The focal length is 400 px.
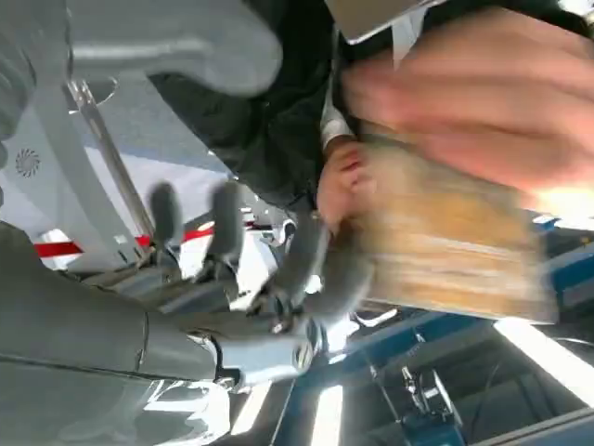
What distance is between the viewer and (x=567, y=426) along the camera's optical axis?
202.2 cm

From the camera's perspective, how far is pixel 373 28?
264 mm

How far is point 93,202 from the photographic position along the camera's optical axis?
1.30 m

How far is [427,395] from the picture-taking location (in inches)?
79.17

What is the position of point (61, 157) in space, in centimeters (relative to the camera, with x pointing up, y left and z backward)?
(21.4, 77.0, -127.0)

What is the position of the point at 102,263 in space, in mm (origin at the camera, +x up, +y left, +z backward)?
(-130, 625, -1255)

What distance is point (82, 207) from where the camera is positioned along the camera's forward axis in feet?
4.09

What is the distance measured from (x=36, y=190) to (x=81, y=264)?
0.925ft

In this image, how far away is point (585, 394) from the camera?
88.30 inches

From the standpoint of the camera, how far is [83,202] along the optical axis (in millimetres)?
1264

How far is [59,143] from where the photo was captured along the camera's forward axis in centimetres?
128.5

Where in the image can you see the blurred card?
(449,242)
